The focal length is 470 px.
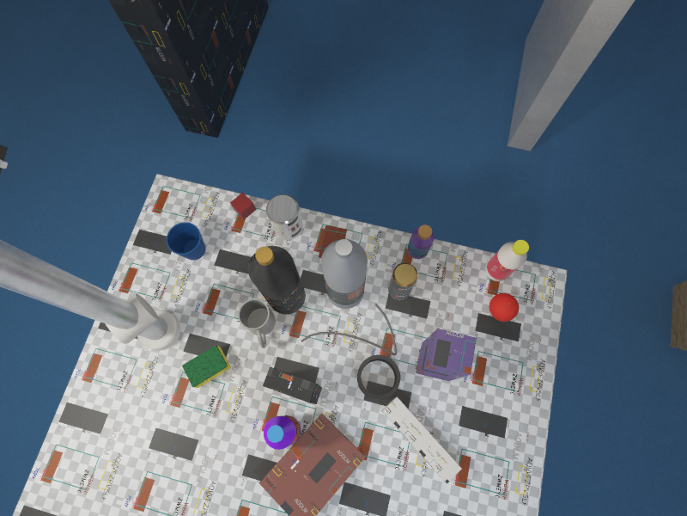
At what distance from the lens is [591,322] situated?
182.8cm

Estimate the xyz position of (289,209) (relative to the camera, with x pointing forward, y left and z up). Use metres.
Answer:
(1.059, 0.121, 0.109)

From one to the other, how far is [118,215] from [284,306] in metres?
1.317

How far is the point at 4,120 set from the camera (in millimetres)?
2151

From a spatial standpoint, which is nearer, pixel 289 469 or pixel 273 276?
pixel 273 276

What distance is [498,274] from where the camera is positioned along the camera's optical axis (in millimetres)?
1072

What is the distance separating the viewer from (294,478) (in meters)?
0.963

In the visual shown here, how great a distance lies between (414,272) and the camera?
98.5 cm

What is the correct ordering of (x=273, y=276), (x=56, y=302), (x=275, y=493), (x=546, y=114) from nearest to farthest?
1. (x=56, y=302)
2. (x=273, y=276)
3. (x=275, y=493)
4. (x=546, y=114)

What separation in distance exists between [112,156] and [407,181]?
131.0 centimetres

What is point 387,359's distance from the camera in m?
1.015

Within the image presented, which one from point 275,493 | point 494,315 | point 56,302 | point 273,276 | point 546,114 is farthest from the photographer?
point 546,114

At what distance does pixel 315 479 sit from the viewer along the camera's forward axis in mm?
962

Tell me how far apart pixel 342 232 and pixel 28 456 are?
148.9 cm

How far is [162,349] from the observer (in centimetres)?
106.7

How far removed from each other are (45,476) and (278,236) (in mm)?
717

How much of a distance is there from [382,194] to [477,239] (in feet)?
1.440

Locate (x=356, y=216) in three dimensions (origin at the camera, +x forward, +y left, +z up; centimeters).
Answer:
(198.0, -5.6, 17.6)

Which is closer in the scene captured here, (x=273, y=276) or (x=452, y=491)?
(x=273, y=276)

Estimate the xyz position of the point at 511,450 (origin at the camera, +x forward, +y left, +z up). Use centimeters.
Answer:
(100.0, -35.7, -40.9)

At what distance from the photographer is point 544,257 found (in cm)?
191.2

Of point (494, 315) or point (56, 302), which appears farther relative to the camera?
point (494, 315)

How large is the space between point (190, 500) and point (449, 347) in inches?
24.68
